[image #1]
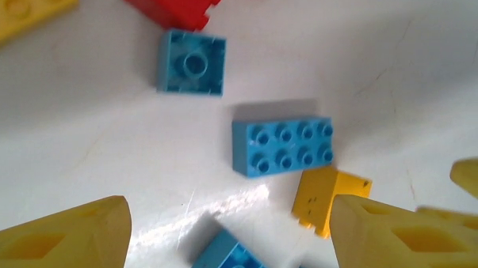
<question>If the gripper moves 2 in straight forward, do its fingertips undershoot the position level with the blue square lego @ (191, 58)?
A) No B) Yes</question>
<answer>B)</answer>
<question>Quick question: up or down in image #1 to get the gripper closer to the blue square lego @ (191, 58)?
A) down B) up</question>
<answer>B)</answer>
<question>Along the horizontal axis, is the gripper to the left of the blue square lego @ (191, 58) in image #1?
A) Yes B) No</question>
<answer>B)</answer>
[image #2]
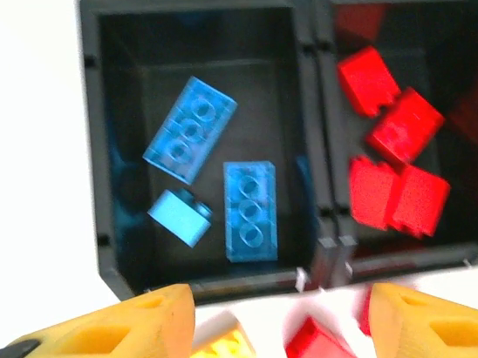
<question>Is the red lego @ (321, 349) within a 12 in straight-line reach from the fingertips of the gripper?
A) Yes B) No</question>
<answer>A)</answer>
